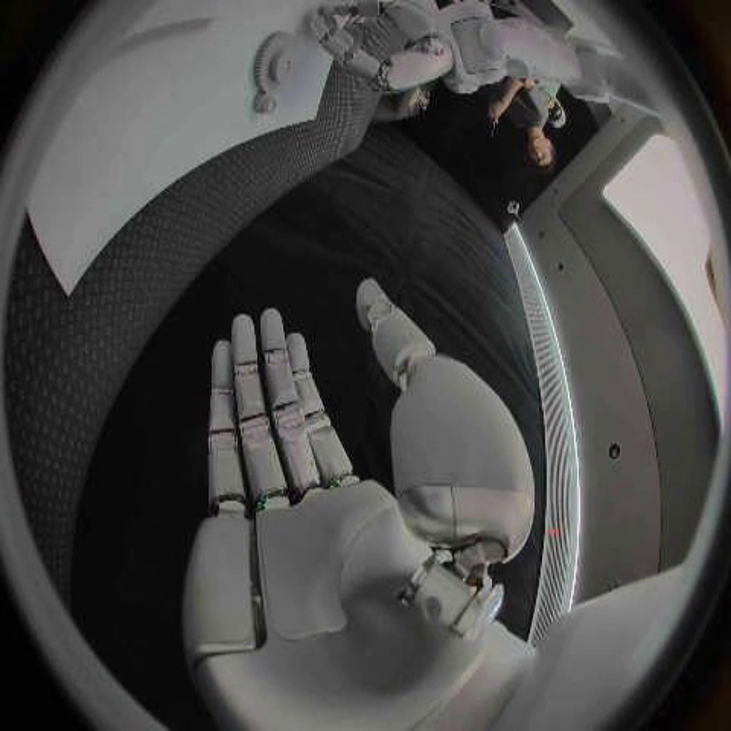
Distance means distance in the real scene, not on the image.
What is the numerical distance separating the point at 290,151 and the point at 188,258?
214mm

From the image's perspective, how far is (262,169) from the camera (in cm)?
22.1

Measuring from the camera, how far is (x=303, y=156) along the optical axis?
0.299 meters

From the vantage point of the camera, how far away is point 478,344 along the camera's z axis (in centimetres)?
101.0

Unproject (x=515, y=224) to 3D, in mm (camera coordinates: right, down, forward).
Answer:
(2182, -1560, 2100)

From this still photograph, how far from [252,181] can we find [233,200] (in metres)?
0.037

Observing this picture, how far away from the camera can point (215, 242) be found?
21.3cm

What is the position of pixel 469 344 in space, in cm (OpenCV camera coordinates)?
(57.2, -7.8, 96.4)

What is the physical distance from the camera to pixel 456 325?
37.58 inches

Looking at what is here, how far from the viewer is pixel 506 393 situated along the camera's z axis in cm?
101.6

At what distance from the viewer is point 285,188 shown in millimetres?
312

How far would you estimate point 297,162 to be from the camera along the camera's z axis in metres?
0.295

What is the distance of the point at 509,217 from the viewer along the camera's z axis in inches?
81.32

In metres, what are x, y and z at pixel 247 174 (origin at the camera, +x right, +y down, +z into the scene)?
(-0.147, -0.199, 0.199)
